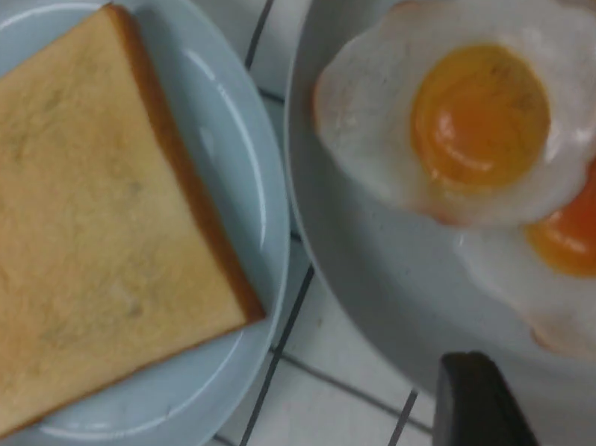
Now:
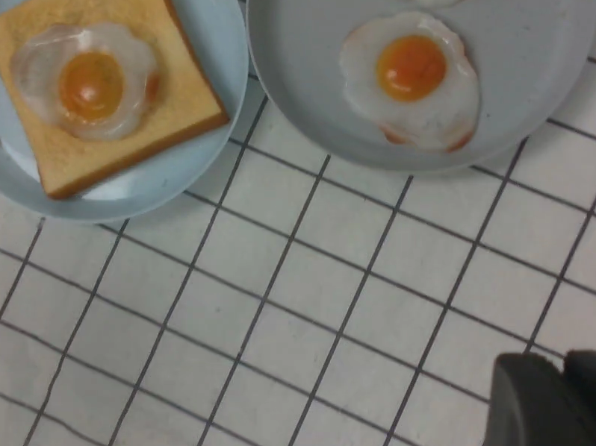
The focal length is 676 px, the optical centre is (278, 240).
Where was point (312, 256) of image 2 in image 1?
out of view
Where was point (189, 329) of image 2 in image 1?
out of view
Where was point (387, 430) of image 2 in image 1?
out of view
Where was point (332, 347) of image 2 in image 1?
out of view
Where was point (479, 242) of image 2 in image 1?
out of view
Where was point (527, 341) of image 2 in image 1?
out of view
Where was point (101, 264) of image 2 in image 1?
out of view
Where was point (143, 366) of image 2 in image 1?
out of view
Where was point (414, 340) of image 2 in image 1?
out of view
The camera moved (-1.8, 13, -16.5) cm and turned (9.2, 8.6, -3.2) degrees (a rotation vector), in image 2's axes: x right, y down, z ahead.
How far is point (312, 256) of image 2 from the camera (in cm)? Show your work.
Same point in image 1: out of view, so can't triangulate
Depth ≈ 39.2 cm
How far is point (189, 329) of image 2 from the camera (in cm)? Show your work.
Same point in image 1: out of view, so can't triangulate
Depth ≈ 40.0 cm
